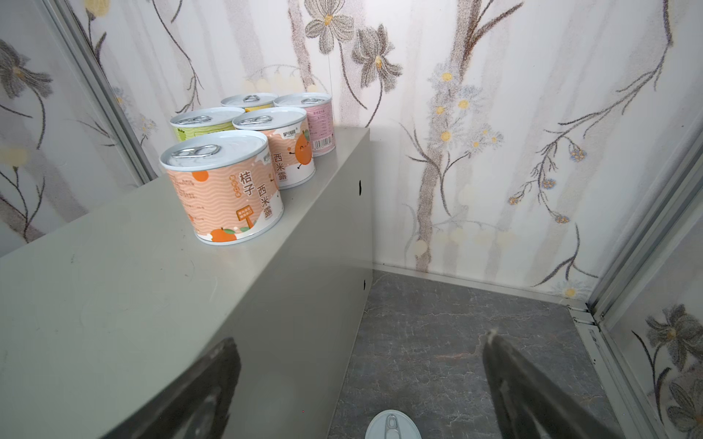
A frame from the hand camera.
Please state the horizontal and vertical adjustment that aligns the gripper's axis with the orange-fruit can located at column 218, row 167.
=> left 9.2 cm, up 3.8 cm
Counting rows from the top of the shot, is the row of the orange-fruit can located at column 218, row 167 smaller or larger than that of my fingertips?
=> smaller
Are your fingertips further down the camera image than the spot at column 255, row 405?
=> no
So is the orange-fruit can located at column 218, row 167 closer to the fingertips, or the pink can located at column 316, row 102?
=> orange-fruit can
